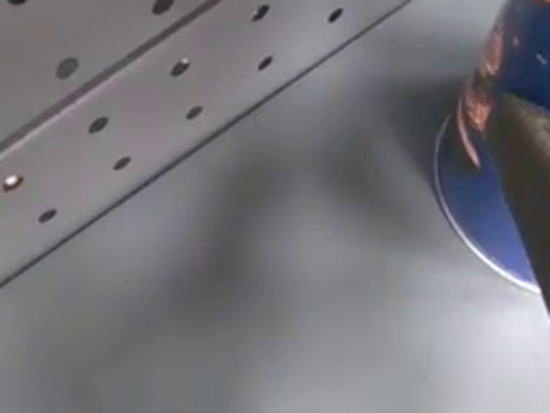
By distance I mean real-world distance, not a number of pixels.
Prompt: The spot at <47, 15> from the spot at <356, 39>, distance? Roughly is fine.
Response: 12 centimetres

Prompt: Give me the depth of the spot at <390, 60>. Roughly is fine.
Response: 22 centimetres

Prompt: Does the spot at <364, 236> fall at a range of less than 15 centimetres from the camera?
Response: No

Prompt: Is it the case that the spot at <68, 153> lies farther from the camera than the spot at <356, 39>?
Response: No

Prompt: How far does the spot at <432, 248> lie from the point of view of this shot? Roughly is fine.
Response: 20 centimetres

